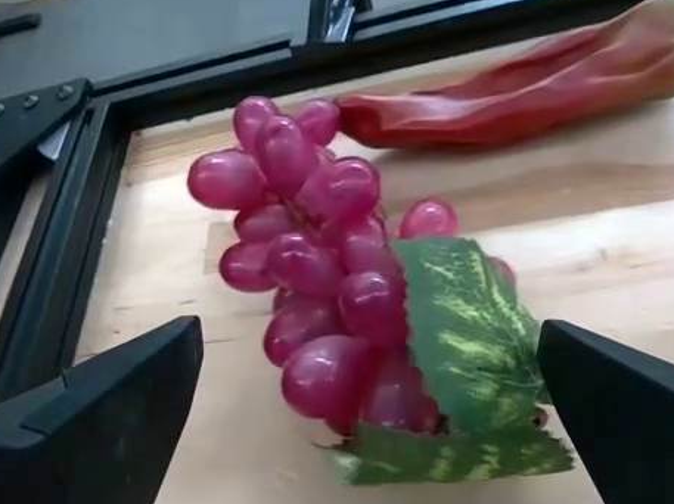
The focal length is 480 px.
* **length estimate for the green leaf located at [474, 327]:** 44 mm.
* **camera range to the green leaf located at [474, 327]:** 105 mm.
